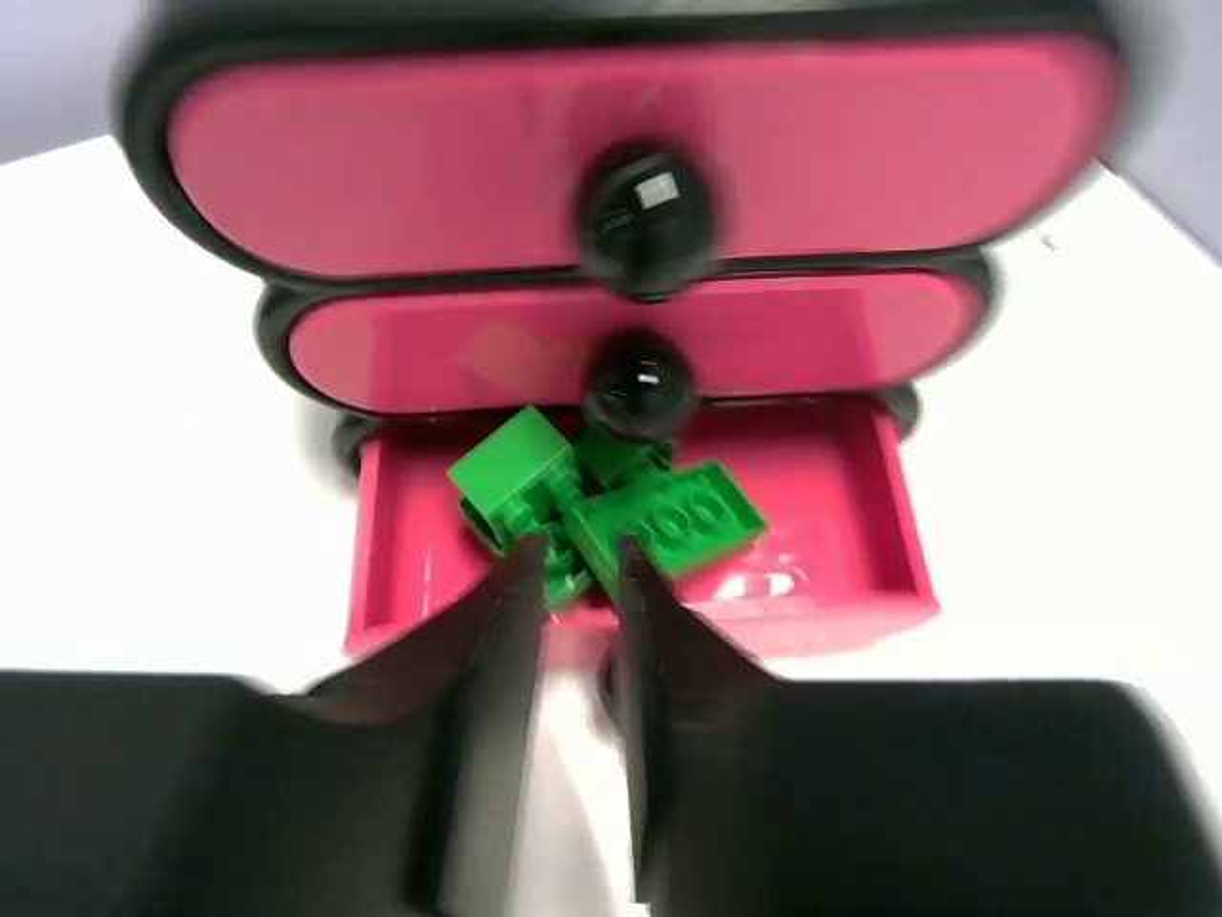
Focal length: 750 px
Prompt: If the photo is rotated 90 degrees clockwise, which ends up farther left: the green lego at (690, 516) or the black round knob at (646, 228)?
Response: the green lego

Prompt: Does reaching the green lego at (690, 516) with the camera take a longer move than reaching the black round knob?
Response: yes

Prompt: With depth measured from the camera, does `depth(the black round knob) < depth(the green lego at (690, 516))` hold?
Response: yes

